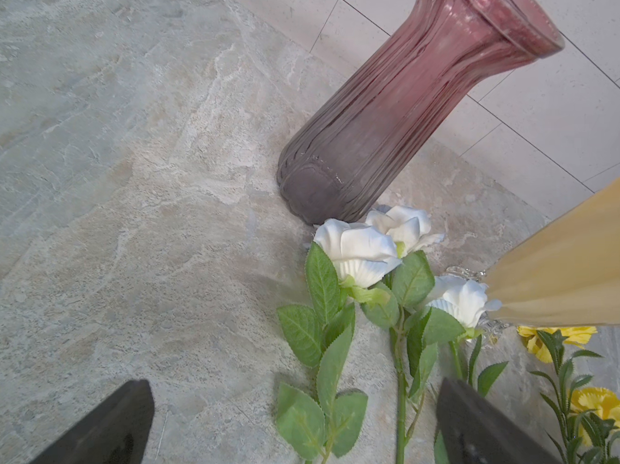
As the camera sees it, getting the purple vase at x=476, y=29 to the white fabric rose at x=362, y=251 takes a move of 4.1 centimeters to the left, 12.0 centimeters down and 9.1 centimeters forward.
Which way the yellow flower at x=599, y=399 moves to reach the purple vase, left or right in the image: left.
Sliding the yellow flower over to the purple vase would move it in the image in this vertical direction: up.
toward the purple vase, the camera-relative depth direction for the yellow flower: closer
